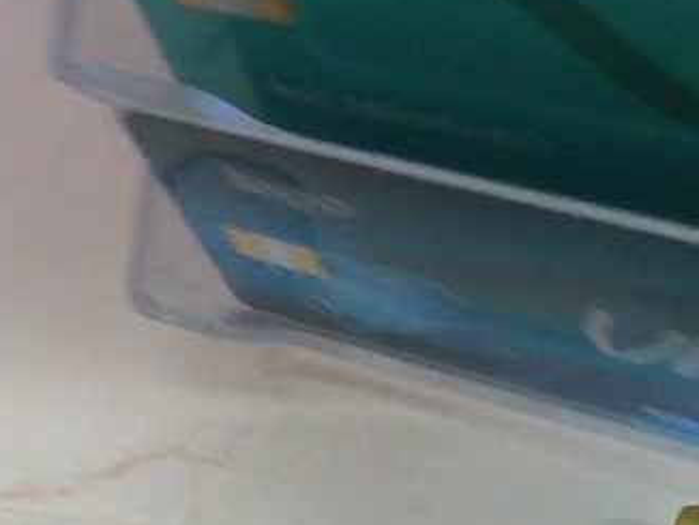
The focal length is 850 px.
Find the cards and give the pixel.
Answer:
(522, 52)

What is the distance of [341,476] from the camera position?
122 mm

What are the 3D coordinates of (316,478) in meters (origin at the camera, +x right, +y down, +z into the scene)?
(-0.005, 0.031, 0.123)

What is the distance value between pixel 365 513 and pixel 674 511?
0.04 metres

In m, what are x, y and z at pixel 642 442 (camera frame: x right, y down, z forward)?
(0.037, 0.023, 0.112)

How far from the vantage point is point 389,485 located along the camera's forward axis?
121 mm

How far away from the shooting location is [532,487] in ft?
0.38

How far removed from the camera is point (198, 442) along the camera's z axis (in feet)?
0.42

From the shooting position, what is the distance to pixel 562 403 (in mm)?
112

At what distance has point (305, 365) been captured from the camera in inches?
4.78

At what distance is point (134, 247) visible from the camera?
0.13 meters

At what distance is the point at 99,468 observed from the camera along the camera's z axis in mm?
132

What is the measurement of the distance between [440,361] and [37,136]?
7.0 cm

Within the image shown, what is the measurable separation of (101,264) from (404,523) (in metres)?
0.06

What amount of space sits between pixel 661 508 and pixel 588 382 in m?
0.03
